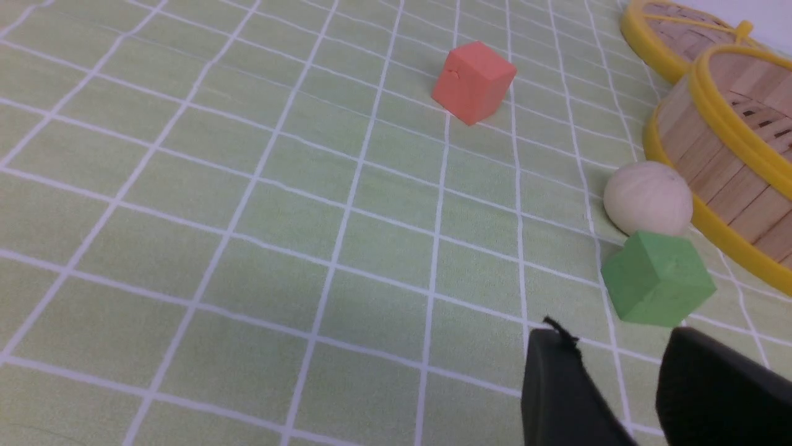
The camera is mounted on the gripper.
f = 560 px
Operator: Which horizontal direction should the green cube near 658,280 be moved so that it is in the centre of the image, not off to one side?
Robot: left
Operator: quick one: in the image, would the basket near 719,127 go down or up to get to the green cube near 658,280?
Robot: down
Operator: Is the green cube near 658,280 too wide to be grasped by fingers that can open only to 0.097 m? True or false?
Robot: false
